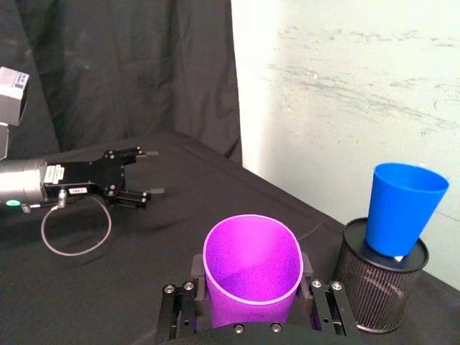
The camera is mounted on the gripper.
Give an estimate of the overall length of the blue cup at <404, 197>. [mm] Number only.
95
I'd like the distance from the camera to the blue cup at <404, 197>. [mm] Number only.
248
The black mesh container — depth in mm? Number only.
282
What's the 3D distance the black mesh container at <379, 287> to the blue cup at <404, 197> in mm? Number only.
100
